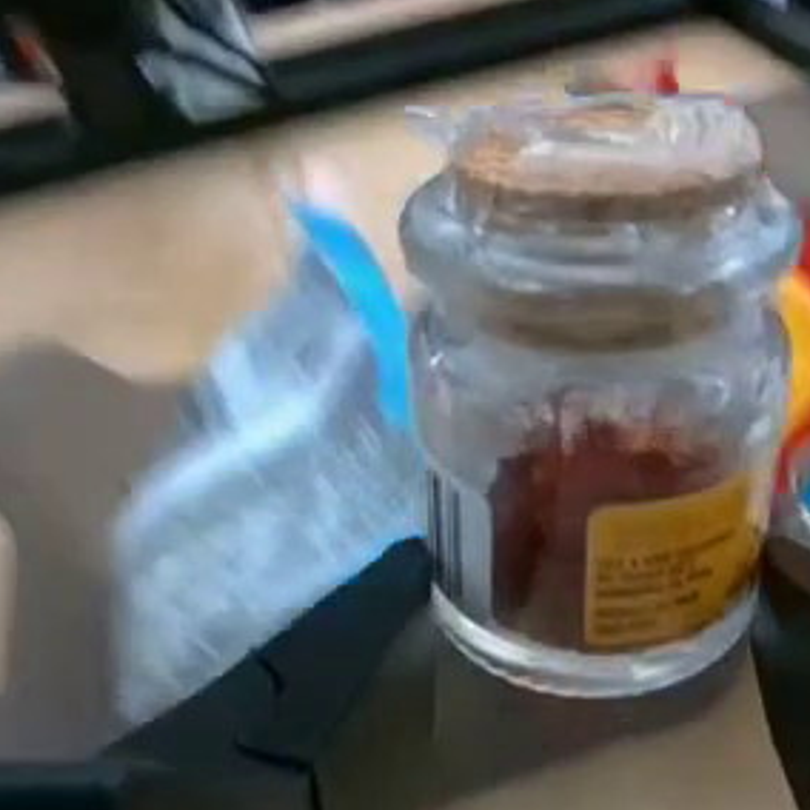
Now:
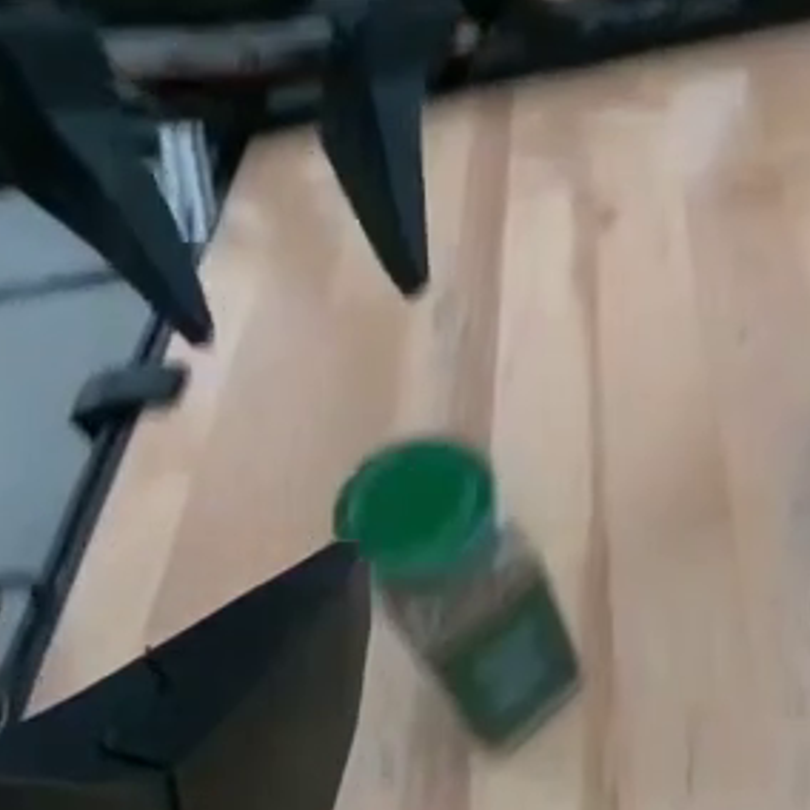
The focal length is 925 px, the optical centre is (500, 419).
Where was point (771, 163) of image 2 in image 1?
[75, 309]
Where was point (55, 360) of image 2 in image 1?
out of view
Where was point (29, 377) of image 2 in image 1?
out of view
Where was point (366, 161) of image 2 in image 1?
moved
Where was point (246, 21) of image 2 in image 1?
out of view
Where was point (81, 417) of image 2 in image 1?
out of view
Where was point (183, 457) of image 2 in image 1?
out of view
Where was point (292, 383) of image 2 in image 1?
out of view
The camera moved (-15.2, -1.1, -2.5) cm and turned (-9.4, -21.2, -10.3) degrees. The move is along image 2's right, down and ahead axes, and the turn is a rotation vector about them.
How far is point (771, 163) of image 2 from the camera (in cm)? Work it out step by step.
In image 1: (75, 309)
Lens distortion: small
With the camera's turn undone = (75, 309) rotated by (9.4, 21.2, 10.3) degrees = (472, 125)
Parallax in x = 472 - 771 = -299 px
Pixels from centre = 472 - 500 = -28 px
Depth = (focal length * move right - pixels from centre * move ahead) / parallax = (925 * (-15.2) - (-28) * (-2.5)) / (-299) = (-14060 - 70) / (-299) = -14130 / (-299) = 47.3 cm
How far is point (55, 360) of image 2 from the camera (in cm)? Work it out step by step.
In image 1: out of view, so can't triangulate
Depth ~ 201.6 cm
